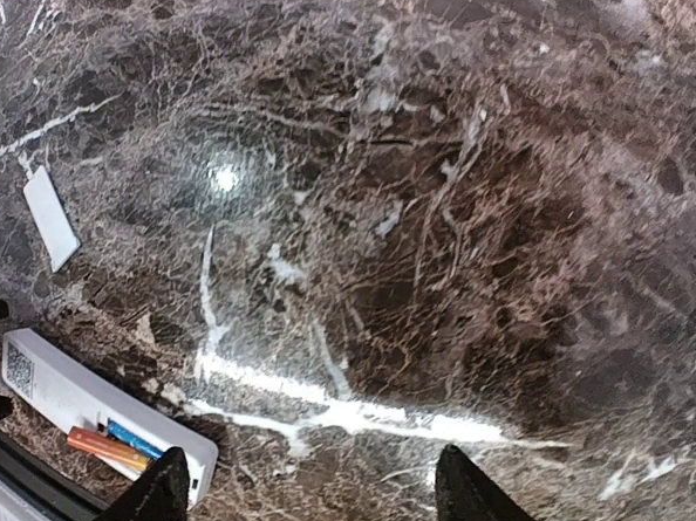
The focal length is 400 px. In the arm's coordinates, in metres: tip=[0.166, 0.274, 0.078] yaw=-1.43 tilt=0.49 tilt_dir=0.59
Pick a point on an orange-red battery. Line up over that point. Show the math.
Orange-red battery: pixel (88, 440)
Going straight down, the gripper lands at: (349, 389)
Offset right in the picture ≈ -0.123 m
Offset up in the picture ≈ -0.034 m
Picture right, in the arm's axes = (cos(yaw), sin(yaw)) = (cos(-1.43), sin(-1.43)) = (0.140, -0.990)
Picture up, in the arm's axes = (-sin(yaw), cos(yaw)) = (0.990, 0.140)
Move = offset right * picture right + offset up * picture up = -0.123 * (0.140, -0.990) + (-0.034) * (0.990, 0.140) = (-0.051, 0.117) m
Target = tip + move = (0.166, 0.274) + (-0.051, 0.117) = (0.115, 0.391) m
Distance to move = sqrt((-0.051)^2 + 0.117^2) = 0.128 m
Lined up before the move (within 0.02 m)? 0.128 >= 0.02, so no
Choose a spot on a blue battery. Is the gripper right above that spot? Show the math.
Blue battery: pixel (116, 431)
Going straight down, the gripper lands at: (349, 389)
Offset right in the picture ≈ -0.110 m
Offset up in the picture ≈ -0.029 m
Picture right, in the arm's axes = (cos(yaw), sin(yaw)) = (cos(-1.43), sin(-1.43)) = (0.140, -0.990)
Picture up, in the arm's axes = (-sin(yaw), cos(yaw)) = (0.990, 0.140)
Move = offset right * picture right + offset up * picture up = -0.110 * (0.140, -0.990) + (-0.029) * (0.990, 0.140) = (-0.044, 0.105) m
Target = tip + move = (0.166, 0.274) + (-0.044, 0.105) = (0.122, 0.379) m
Distance to move = sqrt((-0.044)^2 + 0.105^2) = 0.114 m
Lined up (within 0.02 m)? 0.114 >= 0.02, so no
